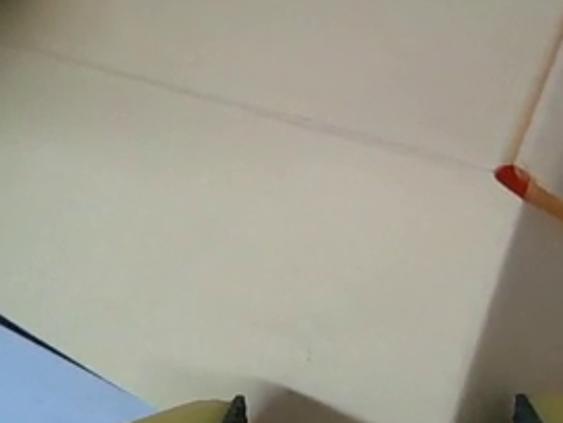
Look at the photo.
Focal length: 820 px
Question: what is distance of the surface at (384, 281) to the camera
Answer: 94 millimetres.

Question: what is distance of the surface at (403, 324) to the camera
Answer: 91 millimetres.

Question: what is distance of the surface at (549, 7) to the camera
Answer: 92 millimetres.

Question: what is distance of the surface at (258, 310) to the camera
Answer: 102 millimetres.

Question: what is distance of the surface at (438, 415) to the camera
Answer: 86 millimetres.

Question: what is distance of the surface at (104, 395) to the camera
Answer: 160 millimetres.

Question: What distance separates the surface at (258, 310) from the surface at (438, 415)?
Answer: 27 millimetres.

